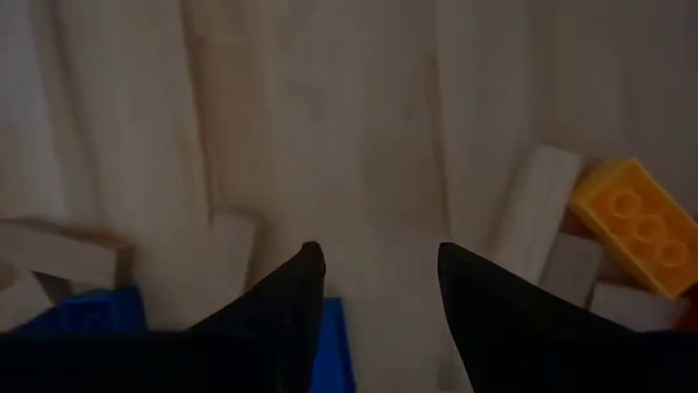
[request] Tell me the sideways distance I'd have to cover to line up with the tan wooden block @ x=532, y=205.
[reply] 8.9 cm to the right or so.
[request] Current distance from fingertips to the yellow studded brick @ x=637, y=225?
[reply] About 14.4 cm from the yellow studded brick @ x=637, y=225.
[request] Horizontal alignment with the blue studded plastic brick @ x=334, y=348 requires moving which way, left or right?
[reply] left
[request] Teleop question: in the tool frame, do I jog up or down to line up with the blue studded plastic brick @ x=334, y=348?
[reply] For pointing at the blue studded plastic brick @ x=334, y=348, the required vertical shift in the tool frame is down.
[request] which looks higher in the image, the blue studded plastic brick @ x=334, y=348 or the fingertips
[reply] The fingertips are higher in the image.
